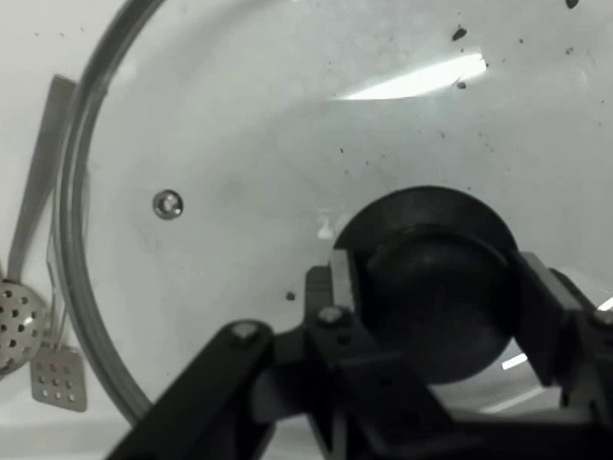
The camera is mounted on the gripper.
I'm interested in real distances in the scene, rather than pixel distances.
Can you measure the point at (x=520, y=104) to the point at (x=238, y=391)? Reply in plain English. ~22.5 cm
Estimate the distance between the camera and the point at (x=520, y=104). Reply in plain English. Around 27.0 cm.
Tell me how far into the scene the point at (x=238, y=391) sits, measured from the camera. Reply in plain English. Estimated at 10.1 cm.
